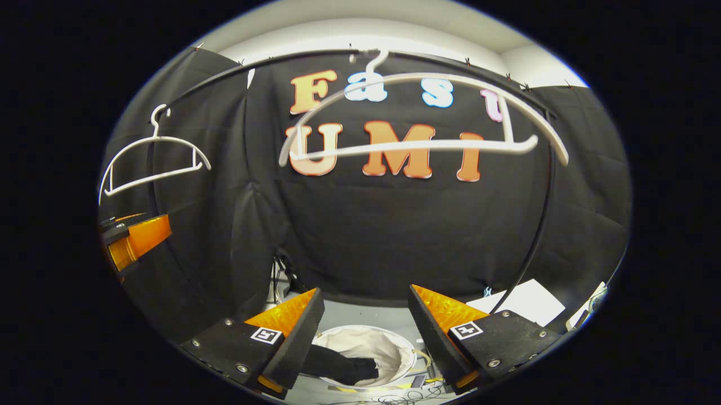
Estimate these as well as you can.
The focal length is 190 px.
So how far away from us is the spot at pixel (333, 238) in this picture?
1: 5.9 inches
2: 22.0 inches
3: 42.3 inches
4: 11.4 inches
3
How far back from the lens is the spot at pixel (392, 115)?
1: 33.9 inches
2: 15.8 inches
1
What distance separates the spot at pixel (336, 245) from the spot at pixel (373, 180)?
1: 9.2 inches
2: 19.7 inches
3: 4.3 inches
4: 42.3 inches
2
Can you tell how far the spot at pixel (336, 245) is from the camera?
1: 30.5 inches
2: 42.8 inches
2
